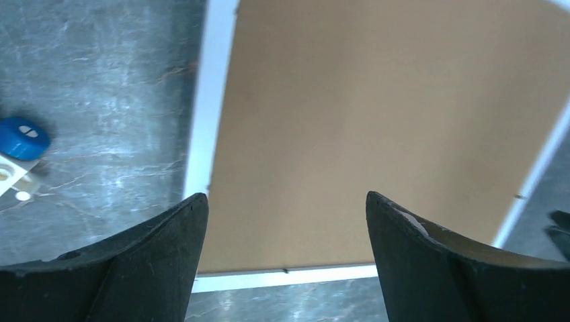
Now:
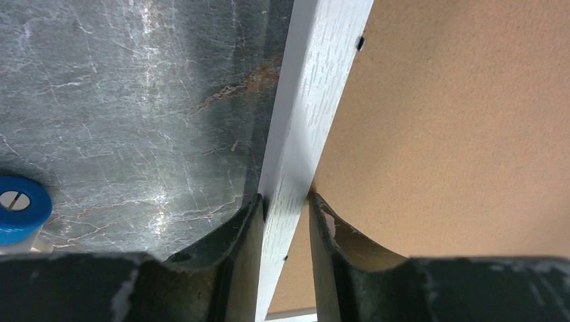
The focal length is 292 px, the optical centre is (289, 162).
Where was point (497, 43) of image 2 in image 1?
[330, 48]
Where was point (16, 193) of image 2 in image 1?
[30, 128]
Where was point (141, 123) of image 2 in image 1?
[121, 89]
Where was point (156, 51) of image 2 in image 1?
[135, 42]
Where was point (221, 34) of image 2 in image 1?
[173, 36]
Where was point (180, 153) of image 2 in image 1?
[144, 113]
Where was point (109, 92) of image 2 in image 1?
[104, 65]
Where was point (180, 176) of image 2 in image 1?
[143, 133]
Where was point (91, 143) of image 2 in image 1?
[85, 101]
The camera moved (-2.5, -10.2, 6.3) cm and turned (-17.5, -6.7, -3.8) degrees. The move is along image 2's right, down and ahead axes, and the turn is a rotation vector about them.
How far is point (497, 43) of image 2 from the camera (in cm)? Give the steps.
In image 1: (330, 48)
Lens distortion: small
Without the rotation = (330, 48) rotated by (17.5, 6.7, 3.8) degrees = (390, -73)
Parallax in y = -73 - 43 = -116 px
Pixels from centre = -73 - 162 = -235 px
Depth = (focal length * move down - pixels from centre * move ahead) / parallax = (292 * (-10.2) - (-235) * 6.3) / (-116) = (-2978.4 - (-1480.5)) / (-116) = -1497.9 / (-116) = 12.9 cm
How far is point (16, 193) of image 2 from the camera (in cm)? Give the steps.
In image 1: (30, 128)
Lens distortion: small
Without the rotation = (30, 128) rotated by (17.5, 6.7, 3.8) degrees = (71, 22)
Parallax in y = 22 - 193 = -171 px
Pixels from centre = 22 - 162 = -140 px
Depth = (focal length * move down - pixels from centre * move ahead) / parallax = (292 * (-10.2) - (-140) * 6.3) / (-171) = (-2978.4 - (-882)) / (-171) = -2096.4 / (-171) = 12.3 cm
